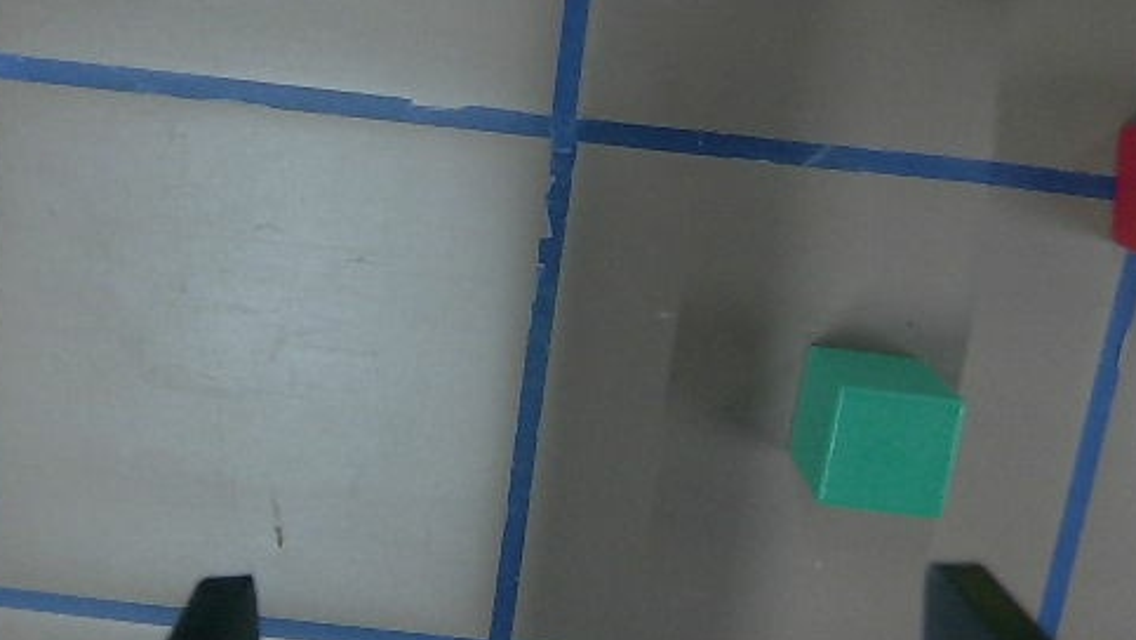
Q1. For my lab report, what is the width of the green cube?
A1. 0.064 metres

